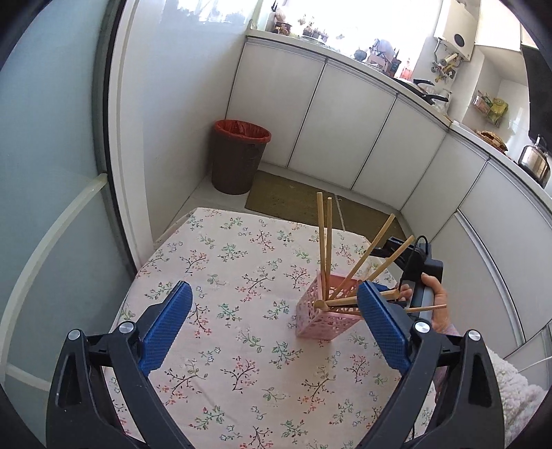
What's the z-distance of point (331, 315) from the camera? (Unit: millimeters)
259mm
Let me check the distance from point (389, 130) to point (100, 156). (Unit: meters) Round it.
1.19m
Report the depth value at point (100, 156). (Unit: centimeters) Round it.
18cm
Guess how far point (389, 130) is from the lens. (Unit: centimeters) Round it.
94cm
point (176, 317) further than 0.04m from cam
yes
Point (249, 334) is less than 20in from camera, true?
yes
